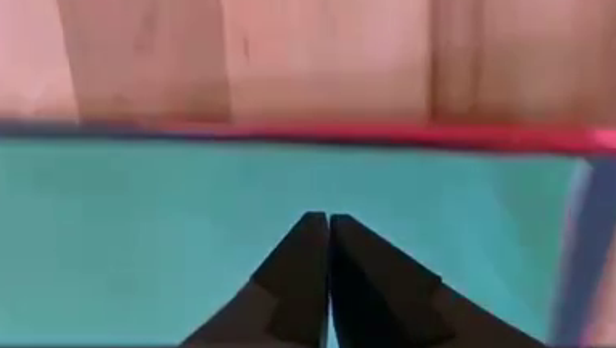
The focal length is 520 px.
> Say the depth of point (480, 216).
a) 139 millimeters b) 38 millimeters c) 73 millimeters d) 264 millimeters
a) 139 millimeters
> Please report the distance between the lens and point (412, 70).
a) 273 millimeters b) 1174 millimeters c) 131 millimeters d) 566 millimeters
c) 131 millimeters
> Point (121, 332) is it farther from camera than point (335, 150)?
a) Yes b) No
a) Yes
> Is point (7, 105) less than 73 millimeters out from the lens?
a) No b) Yes
a) No
